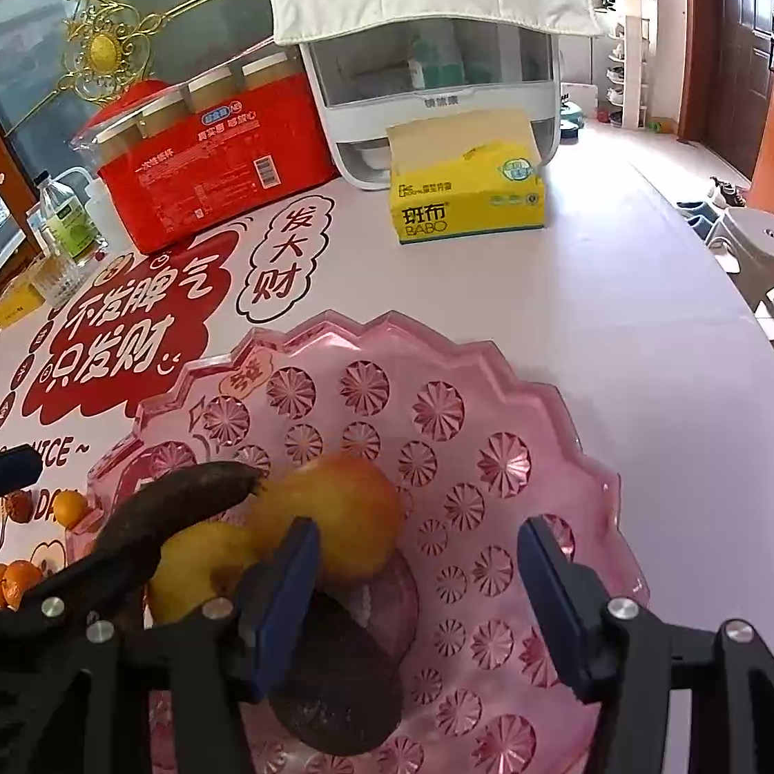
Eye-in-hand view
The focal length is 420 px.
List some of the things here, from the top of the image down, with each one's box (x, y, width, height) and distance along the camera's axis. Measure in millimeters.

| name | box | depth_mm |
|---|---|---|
| yellow tissue box | [387, 109, 158, 135] | 313 |
| red yellow apple | [248, 454, 156, 131] | 162 |
| small orange tangerine | [52, 490, 36, 39] | 235 |
| yellow pear | [148, 521, 110, 104] | 157 |
| dark green avocado | [269, 592, 134, 164] | 129 |

